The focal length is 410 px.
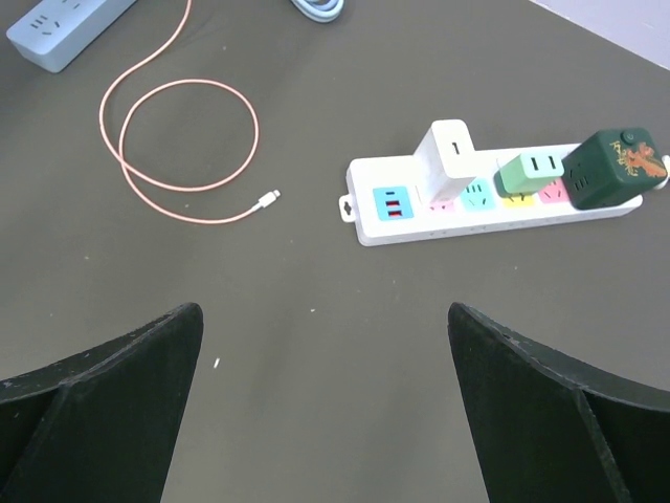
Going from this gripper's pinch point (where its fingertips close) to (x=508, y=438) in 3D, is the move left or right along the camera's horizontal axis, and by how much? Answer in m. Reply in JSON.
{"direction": "right", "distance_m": 0.046}

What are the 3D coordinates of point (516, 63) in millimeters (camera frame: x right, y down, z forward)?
(222, -234, 497)

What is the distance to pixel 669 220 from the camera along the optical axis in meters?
0.453

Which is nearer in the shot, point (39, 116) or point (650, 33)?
point (39, 116)

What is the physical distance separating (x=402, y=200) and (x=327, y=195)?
2.87 inches

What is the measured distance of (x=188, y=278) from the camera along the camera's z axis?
1.148 ft

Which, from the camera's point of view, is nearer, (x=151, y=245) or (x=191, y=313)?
(x=191, y=313)

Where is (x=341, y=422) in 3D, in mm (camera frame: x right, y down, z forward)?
(6, 136, 331)

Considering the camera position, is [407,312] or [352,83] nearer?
[407,312]

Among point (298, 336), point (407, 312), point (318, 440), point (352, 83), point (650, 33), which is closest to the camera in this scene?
point (318, 440)

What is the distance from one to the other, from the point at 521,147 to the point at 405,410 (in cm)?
31.2

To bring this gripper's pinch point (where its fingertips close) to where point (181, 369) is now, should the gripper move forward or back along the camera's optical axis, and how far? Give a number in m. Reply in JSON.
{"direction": "back", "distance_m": 0.021}

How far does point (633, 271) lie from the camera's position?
1.389ft

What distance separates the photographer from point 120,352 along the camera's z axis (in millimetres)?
95

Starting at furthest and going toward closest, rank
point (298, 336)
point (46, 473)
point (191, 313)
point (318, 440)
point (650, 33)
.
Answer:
point (650, 33) → point (298, 336) → point (318, 440) → point (191, 313) → point (46, 473)

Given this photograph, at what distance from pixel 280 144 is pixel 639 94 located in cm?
46.1

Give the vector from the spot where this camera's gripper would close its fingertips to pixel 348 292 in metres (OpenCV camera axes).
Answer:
(0.015, 0.014, 0.219)

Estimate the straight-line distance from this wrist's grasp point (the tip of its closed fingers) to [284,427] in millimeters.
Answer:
212

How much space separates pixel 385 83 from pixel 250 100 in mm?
150

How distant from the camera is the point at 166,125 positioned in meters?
0.394

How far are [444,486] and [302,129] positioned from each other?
0.348 meters

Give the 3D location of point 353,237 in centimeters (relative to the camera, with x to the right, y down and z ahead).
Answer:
(1.7, -1.7, 38.7)

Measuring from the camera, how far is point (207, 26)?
44.1cm

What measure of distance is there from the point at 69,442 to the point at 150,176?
1.120ft

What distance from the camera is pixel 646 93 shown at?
0.516 metres

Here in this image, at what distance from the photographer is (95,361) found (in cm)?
9.0

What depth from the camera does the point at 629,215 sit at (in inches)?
17.59
